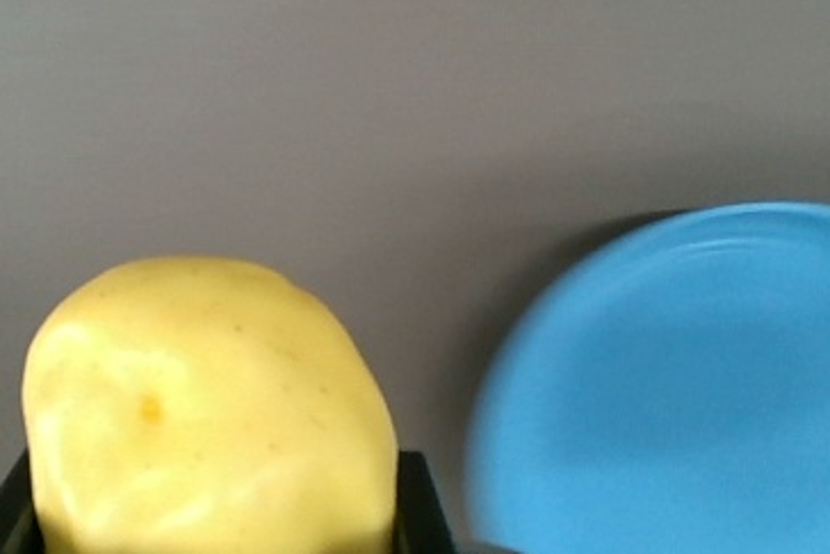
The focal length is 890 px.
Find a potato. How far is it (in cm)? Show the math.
Location: (215, 447)
Edge pixels: (33, 486), (393, 486)
Size in pixels = 393 - 33 = 360 px
Actual size: about 5.6 cm
Distance from the camera = focal length * actual size / size in pixels = 890 * 5.6 / 360 = 13.8 cm
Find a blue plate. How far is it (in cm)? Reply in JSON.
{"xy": [751, 409], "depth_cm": 33.3}
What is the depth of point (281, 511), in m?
0.13
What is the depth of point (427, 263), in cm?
34.0
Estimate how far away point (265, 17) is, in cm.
33.5
